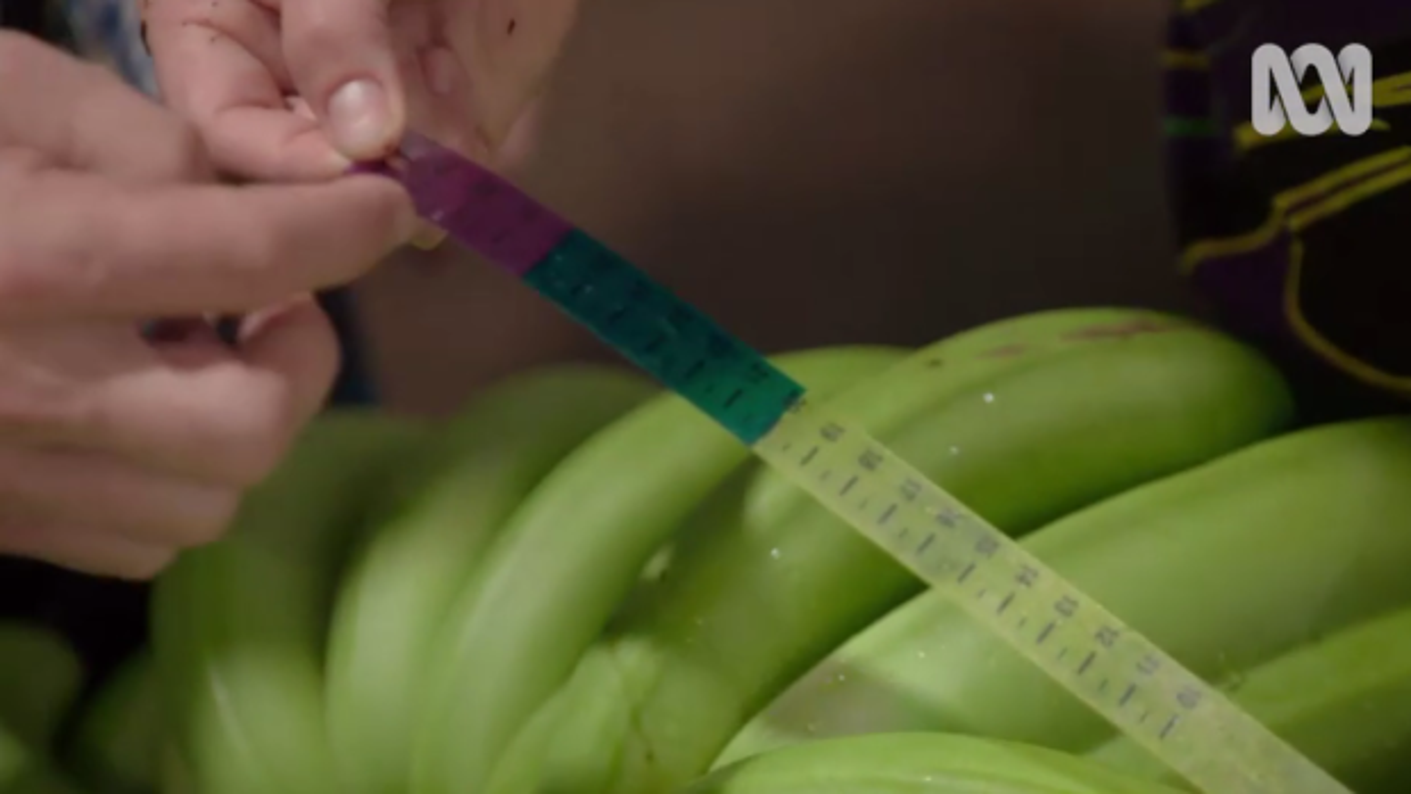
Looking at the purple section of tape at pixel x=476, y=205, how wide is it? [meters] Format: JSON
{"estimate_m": 0.015}
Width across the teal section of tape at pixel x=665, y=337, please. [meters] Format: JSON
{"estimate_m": 0.016}
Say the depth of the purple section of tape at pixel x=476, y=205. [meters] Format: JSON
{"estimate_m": 0.439}
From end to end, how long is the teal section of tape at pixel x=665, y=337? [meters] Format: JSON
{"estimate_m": 0.056}
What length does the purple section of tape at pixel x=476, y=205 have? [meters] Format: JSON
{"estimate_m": 0.041}
